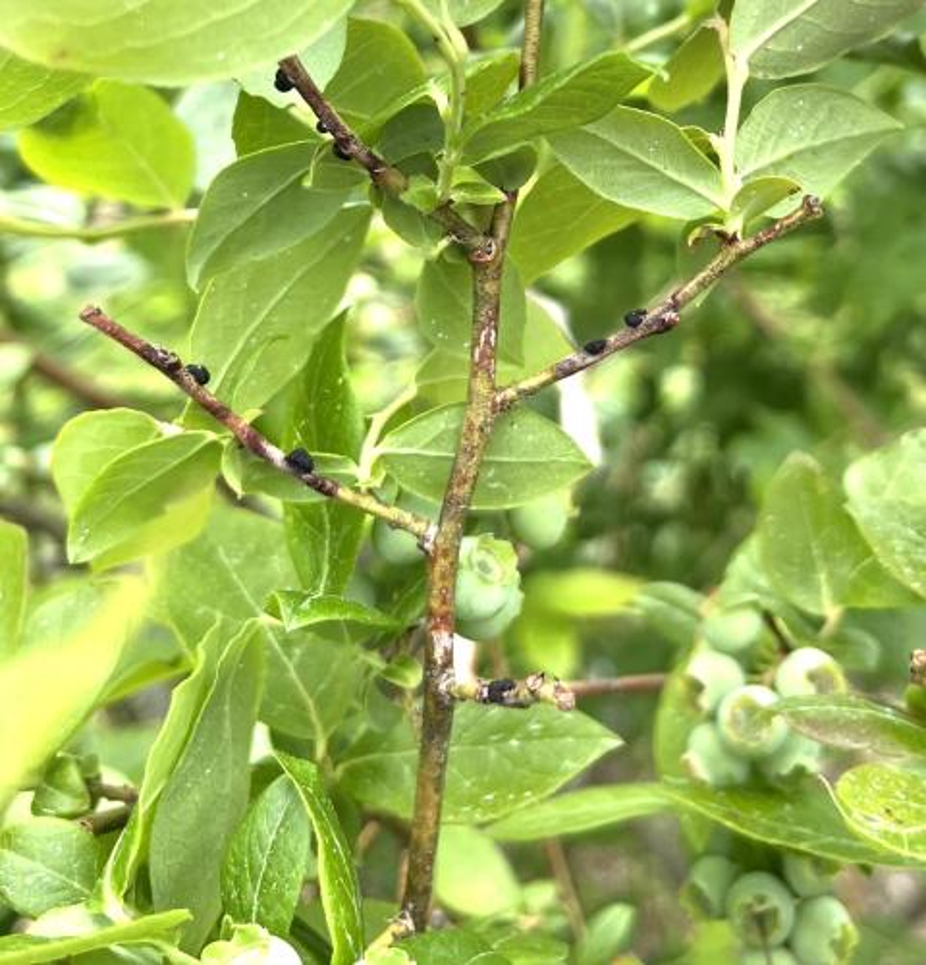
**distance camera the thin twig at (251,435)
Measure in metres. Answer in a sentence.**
I'd estimate 0.265 metres.

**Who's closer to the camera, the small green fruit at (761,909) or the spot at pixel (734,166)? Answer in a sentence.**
The spot at pixel (734,166) is closer.

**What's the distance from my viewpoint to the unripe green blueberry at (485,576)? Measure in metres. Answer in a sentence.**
That's 0.279 metres.

